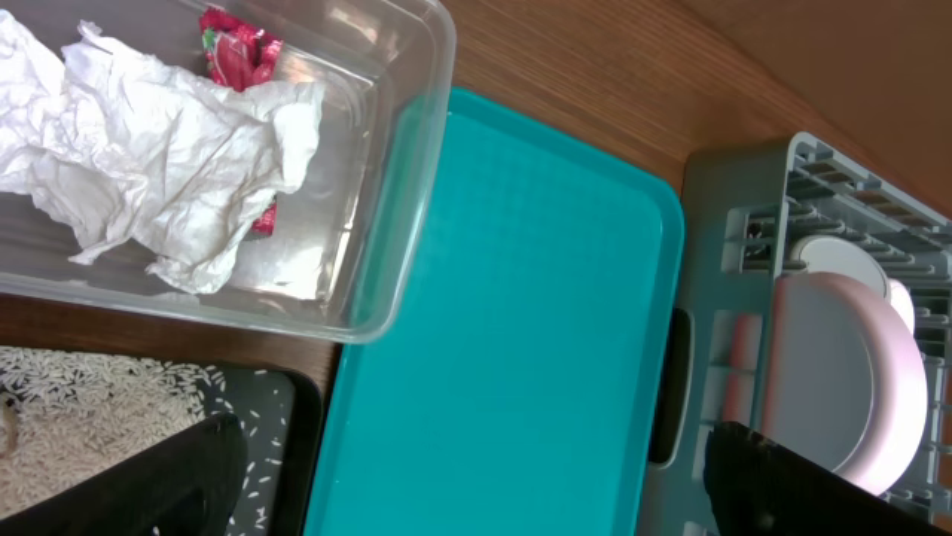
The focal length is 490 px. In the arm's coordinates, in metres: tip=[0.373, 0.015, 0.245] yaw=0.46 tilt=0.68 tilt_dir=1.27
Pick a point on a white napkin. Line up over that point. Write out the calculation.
White napkin: at (150, 155)
Spot straight below the gripper: (319, 343)
Gap right in the picture ≈ -0.075 m
Gap up in the picture ≈ 0.092 m
Picture right, in the arm's axes = (cos(yaw), sin(yaw)) = (cos(0.46), sin(0.46)) = (0.896, 0.444)
Picture up, in the arm's axes = (-sin(yaw), cos(yaw)) = (-0.444, 0.896)
Move = gap right · picture right + gap up · picture up = -0.075 · (0.896, 0.444) + 0.092 · (-0.444, 0.896) = (-0.108, 0.049) m
Goal = tip + move = (0.373, 0.015) + (-0.108, 0.049) = (0.265, 0.064) m
Distance to move = √((-0.108)² + 0.049²) = 0.119 m
Lined up before the move (within 0.02 m)? 0.119 ≥ 0.02, so no
